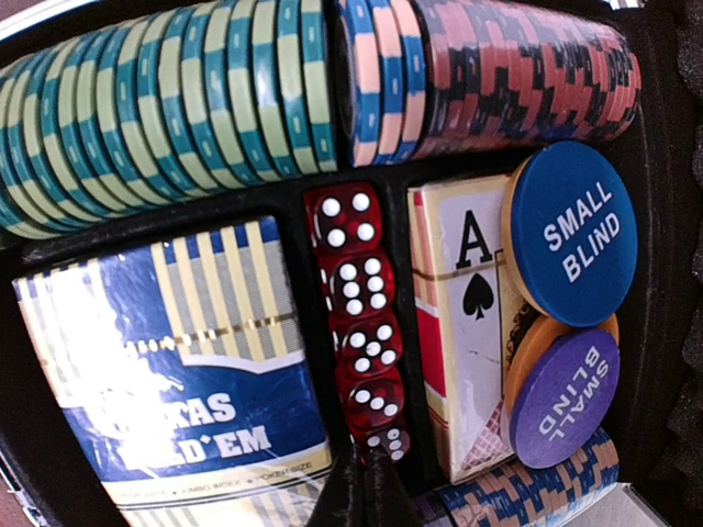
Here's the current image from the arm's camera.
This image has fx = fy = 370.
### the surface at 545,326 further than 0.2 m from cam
no

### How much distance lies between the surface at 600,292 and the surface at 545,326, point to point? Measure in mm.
It's about 18 mm.

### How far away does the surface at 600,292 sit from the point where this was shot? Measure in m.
That's 0.084 m.

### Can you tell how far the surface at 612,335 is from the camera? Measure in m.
Its depth is about 0.097 m.

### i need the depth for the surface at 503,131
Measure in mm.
I'd estimate 73 mm.

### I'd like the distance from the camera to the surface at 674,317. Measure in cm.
That's 10.0 cm.

